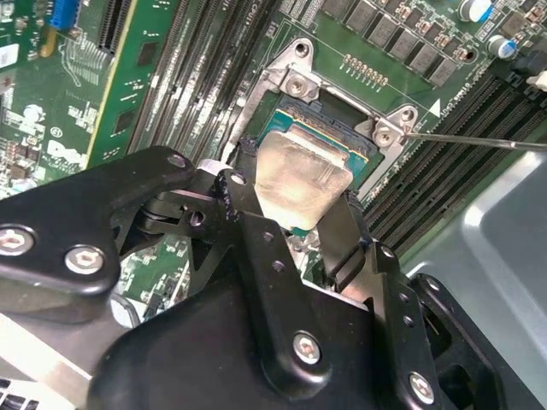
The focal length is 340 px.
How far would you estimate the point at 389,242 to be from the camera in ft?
0.64

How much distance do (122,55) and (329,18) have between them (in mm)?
78

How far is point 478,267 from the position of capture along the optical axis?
0.536 feet

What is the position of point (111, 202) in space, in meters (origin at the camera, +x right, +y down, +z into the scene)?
(-0.036, 0.000, 0.077)

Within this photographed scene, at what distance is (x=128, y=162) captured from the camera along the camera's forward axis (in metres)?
0.09

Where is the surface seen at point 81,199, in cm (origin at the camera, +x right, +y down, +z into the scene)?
(-4.1, -0.1, 7.3)

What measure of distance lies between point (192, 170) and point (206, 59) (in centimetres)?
5.8

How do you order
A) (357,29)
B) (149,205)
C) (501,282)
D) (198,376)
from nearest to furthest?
(198,376)
(149,205)
(357,29)
(501,282)

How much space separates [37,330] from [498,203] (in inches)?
7.63

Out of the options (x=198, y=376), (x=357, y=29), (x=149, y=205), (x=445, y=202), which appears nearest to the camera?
(x=198, y=376)

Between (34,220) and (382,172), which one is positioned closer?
(34,220)

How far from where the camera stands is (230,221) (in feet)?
0.31

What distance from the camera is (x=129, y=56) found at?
11.4 centimetres

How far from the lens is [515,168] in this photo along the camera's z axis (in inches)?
6.55

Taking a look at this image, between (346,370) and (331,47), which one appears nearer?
(346,370)

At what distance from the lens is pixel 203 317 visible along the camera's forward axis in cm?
6.5

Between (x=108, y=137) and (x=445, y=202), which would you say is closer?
(x=108, y=137)

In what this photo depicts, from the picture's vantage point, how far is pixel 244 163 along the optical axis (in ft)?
0.43

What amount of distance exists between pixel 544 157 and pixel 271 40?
139 millimetres

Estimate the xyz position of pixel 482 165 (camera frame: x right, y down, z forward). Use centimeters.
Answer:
(10.3, -1.9, 16.5)

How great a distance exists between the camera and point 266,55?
0.453 feet

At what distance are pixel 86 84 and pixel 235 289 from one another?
0.12 metres

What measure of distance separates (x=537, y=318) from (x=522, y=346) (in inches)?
0.49
